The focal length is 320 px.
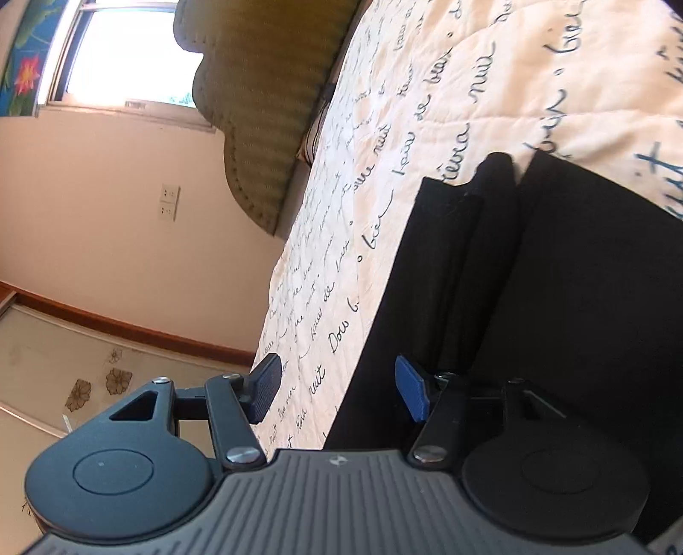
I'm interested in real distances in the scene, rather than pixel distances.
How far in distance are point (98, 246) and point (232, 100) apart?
103.5 cm

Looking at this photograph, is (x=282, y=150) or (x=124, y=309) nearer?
(x=282, y=150)

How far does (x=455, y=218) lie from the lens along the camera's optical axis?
0.122 m

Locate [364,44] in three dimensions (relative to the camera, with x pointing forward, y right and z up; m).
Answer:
(0.432, 0.036, 0.430)

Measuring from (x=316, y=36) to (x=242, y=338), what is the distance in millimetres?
1587

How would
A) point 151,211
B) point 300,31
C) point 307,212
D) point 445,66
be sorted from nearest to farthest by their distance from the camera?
1. point 445,66
2. point 307,212
3. point 300,31
4. point 151,211

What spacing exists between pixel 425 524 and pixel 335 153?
467mm

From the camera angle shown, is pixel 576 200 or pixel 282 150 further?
pixel 282 150

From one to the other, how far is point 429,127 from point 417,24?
0.162m

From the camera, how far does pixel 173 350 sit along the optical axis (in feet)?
5.464

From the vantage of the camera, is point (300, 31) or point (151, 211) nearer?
point (300, 31)

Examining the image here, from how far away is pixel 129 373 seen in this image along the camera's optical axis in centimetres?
139.5

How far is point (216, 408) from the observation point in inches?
2.95

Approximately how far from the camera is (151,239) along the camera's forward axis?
137.5 cm

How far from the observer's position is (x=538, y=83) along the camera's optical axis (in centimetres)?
10.3

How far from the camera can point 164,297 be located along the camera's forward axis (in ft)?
5.045

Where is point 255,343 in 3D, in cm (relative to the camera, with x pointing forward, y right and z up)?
(178.4, -50.7, -28.8)

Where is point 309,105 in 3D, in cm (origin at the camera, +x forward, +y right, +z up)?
(117.4, -14.2, 78.5)

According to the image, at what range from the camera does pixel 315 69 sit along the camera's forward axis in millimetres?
1101

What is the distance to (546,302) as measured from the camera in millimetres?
101

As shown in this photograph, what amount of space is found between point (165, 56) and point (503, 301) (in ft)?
5.344

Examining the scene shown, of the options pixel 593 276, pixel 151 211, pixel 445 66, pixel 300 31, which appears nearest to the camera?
pixel 593 276

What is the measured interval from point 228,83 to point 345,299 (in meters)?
1.267
